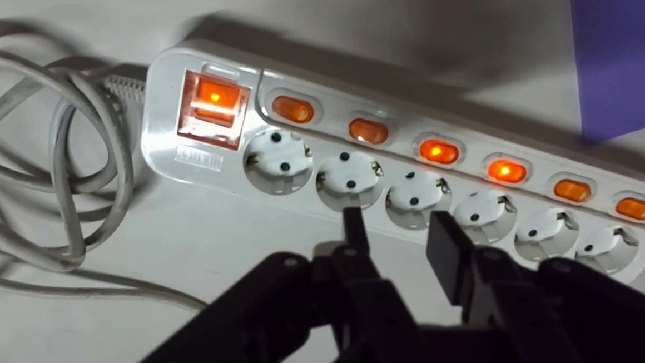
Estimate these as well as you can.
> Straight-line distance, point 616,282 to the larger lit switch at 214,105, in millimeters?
185 millimeters
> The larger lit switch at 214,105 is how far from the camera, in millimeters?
216 millimeters
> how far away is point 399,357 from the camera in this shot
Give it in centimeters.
7.5 centimeters
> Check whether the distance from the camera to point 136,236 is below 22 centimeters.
nope
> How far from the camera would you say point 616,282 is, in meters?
0.113 meters
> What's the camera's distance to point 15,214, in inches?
11.2 inches
